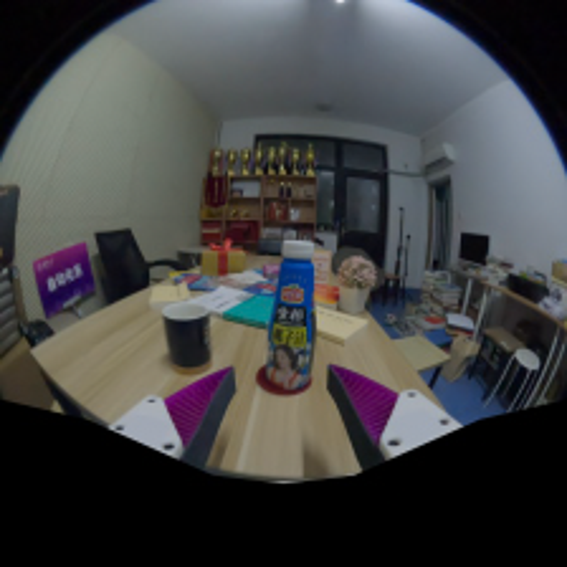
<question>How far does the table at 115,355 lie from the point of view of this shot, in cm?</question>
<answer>31.5 cm</answer>
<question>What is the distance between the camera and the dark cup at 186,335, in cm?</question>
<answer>30.6 cm</answer>
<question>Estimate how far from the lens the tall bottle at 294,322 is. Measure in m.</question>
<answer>0.290 m</answer>
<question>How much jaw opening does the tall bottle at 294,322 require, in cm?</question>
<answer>5.8 cm</answer>
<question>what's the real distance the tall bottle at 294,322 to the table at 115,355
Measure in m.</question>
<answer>0.356 m</answer>
